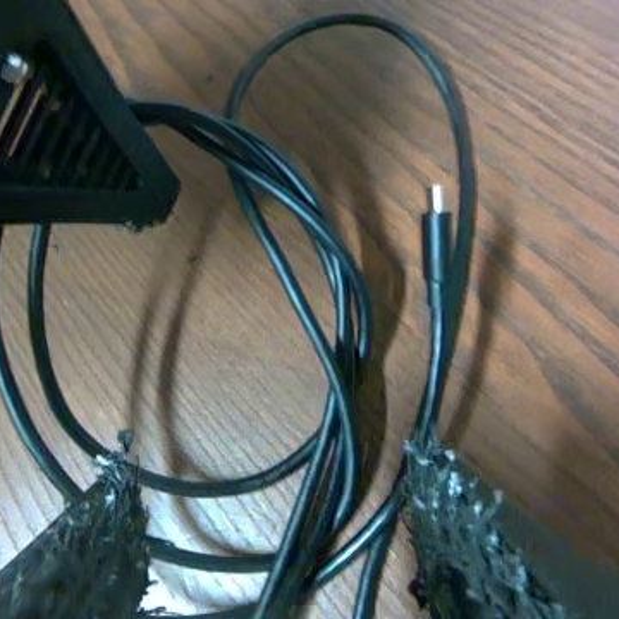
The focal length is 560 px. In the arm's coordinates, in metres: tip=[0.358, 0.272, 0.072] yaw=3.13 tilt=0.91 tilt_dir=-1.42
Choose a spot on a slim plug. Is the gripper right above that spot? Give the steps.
Slim plug: at (437, 217)
Spot straight below the gripper: (306, 541)
Gap right in the picture ~ 0.045 m
Gap up in the picture ~ 0.092 m
Picture right, in the arm's axes = (cos(yaw), sin(yaw)) = (cos(3.13), sin(3.13)) = (-1.000, 0.012)
Picture up, in the arm's axes = (-sin(yaw), cos(yaw)) = (-0.012, -1.000)
Move = gap right * picture right + gap up * picture up = 0.045 * (-1.000, 0.012) + 0.092 * (-0.012, -1.000) = (-0.046, -0.091) m
Goal = tip + move = (0.358, 0.272) + (-0.046, -0.091) = (0.312, 0.181) m
Distance to move = sqrt((-0.046)**2 + (-0.091)**2) = 0.102 m
Lined up (within 0.02 m)? 0.102 >= 0.02, so no
